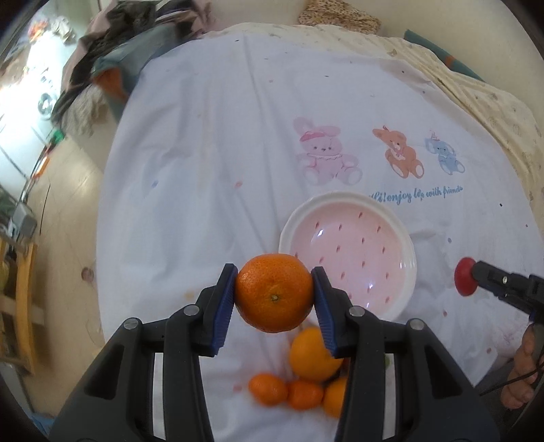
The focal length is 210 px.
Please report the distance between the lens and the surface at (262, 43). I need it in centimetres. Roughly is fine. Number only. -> 51
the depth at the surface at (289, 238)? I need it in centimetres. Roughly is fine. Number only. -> 26
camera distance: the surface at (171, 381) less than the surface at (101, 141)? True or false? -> true
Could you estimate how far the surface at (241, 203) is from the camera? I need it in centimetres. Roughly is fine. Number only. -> 29
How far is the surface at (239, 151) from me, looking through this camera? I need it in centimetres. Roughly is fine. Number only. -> 33
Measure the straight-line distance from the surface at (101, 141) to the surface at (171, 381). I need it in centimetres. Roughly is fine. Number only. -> 79
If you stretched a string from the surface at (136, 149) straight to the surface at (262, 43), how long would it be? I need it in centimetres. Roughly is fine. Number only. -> 55
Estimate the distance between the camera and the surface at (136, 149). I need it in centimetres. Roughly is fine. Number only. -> 29
